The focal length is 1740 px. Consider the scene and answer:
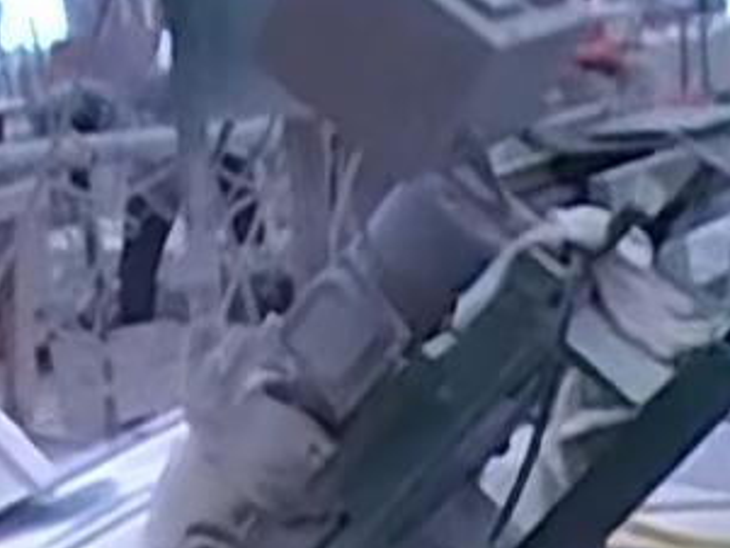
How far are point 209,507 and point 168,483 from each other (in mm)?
96

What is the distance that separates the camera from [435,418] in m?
1.336

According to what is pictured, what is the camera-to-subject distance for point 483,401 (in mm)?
1304

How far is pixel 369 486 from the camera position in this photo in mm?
1413

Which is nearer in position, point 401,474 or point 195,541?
point 401,474

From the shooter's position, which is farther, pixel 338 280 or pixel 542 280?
pixel 338 280

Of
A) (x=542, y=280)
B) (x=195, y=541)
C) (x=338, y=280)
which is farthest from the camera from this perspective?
(x=195, y=541)

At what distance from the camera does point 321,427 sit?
5.206 ft

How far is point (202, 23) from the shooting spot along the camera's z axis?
2342mm

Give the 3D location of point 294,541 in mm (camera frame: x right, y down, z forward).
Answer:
(-65, 248, 1602)

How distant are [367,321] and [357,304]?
0.067 feet

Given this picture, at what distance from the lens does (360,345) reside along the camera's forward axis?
1557 millimetres

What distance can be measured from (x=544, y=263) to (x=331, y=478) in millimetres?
262

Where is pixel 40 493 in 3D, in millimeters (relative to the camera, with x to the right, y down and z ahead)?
(-351, 237, 1854)

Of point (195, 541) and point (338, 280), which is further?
point (195, 541)

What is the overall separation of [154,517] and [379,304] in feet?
1.243

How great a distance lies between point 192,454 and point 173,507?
6.0cm

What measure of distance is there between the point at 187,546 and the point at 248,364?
7.72 inches

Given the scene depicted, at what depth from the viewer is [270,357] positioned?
65.31 inches

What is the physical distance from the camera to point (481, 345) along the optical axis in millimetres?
1392

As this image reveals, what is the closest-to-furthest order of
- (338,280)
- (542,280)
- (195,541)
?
(542,280), (338,280), (195,541)

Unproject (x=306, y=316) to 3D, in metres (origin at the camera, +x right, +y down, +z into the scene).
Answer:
(-0.051, 0.037, 1.533)

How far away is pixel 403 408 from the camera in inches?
53.60
